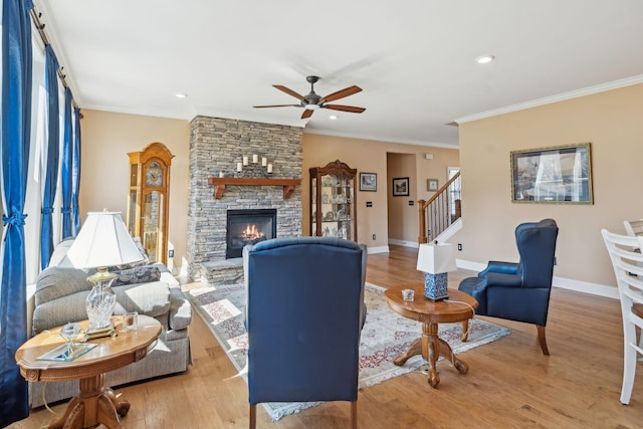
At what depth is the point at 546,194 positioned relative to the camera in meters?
4.84

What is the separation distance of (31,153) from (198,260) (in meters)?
2.74

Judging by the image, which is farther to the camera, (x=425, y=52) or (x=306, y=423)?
(x=425, y=52)

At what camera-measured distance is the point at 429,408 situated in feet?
6.51

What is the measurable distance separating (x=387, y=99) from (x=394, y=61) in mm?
1345

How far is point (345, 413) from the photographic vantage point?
76.3 inches

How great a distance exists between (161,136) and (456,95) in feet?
15.5

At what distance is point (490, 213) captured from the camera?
556 cm

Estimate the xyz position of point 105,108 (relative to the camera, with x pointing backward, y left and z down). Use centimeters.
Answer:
(-502, 335, -165)

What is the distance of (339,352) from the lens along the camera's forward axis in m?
1.65

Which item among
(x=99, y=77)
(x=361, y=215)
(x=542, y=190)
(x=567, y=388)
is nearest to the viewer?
(x=567, y=388)

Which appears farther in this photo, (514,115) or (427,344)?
(514,115)

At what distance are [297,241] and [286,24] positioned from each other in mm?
2146

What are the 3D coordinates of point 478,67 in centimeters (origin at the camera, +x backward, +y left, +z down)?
(-368, -179, -167)

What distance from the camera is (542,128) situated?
4.88 meters

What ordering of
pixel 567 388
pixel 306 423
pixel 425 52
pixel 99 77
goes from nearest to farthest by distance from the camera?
1. pixel 306 423
2. pixel 567 388
3. pixel 425 52
4. pixel 99 77

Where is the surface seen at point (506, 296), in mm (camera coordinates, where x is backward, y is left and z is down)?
(-2748, -1578, 701)

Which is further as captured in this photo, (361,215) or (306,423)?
(361,215)

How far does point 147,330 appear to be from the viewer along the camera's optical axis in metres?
1.83

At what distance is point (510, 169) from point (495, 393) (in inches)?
162

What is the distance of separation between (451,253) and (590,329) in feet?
6.95

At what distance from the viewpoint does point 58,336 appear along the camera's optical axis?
174cm

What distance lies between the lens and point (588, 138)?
4.42 m
